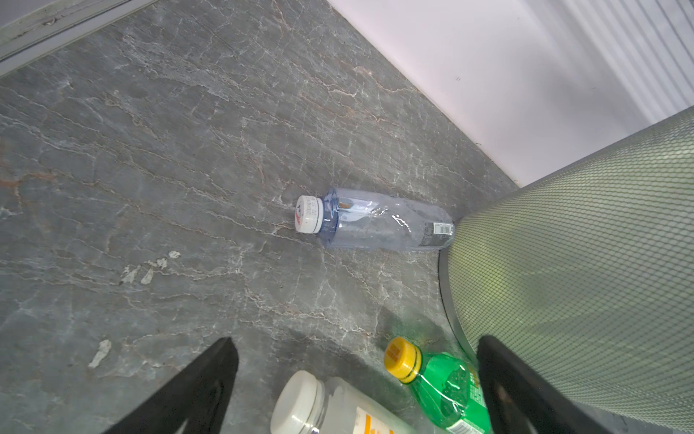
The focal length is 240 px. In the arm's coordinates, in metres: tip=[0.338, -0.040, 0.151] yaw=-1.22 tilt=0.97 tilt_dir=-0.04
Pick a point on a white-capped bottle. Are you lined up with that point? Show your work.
White-capped bottle: at (319, 406)
Going straight down, the gripper lands at: (267, 340)
Offset right in the image ≈ 0.030 m
Offset up in the image ≈ -0.038 m
Image right, in the arm's axes = (cos(yaw), sin(yaw)) = (cos(-1.22), sin(-1.22)) = (0.344, -0.939)
Image up, in the arm's axes = (-sin(yaw), cos(yaw)) = (0.939, 0.344)
Move = offset right · image right + offset up · image up = 0.030 · (0.344, -0.939) + (-0.038) · (0.939, 0.344) = (-0.025, -0.041) m
Goal = tip + move = (0.338, -0.040) + (-0.025, -0.041) = (0.313, -0.081) m
Distance to move = √((-0.025)² + (-0.041)²) = 0.048 m
Lined up (within 0.02 m)? 0.048 ≥ 0.02, so no
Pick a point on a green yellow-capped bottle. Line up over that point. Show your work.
Green yellow-capped bottle: at (443, 383)
Going straight down, the gripper lands at: (267, 340)
Offset right in the image ≈ 0.143 m
Offset up in the image ≈ -0.034 m
Image right, in the arm's axes = (cos(yaw), sin(yaw)) = (cos(-1.22), sin(-1.22)) = (0.344, -0.939)
Image up, in the arm's axes = (-sin(yaw), cos(yaw)) = (0.939, 0.344)
Move = offset right · image right + offset up · image up = 0.143 · (0.344, -0.939) + (-0.034) · (0.939, 0.344) = (0.017, -0.146) m
Goal = tip + move = (0.338, -0.040) + (0.017, -0.146) = (0.355, -0.186) m
Distance to move = √(0.017² + (-0.146)²) = 0.147 m
Already lined up (within 0.02 m)? 0.147 ≥ 0.02, so no
